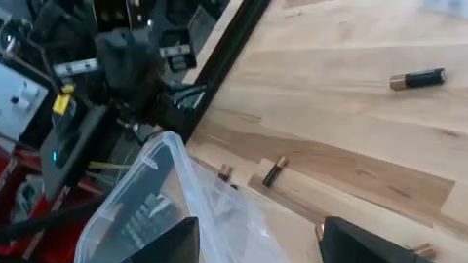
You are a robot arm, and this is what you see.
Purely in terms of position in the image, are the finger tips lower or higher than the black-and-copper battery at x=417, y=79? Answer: lower
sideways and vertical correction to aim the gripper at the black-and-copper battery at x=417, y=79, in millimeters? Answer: right: 164mm, then up: 37mm
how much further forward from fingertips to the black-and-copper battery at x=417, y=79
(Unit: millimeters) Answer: 222mm
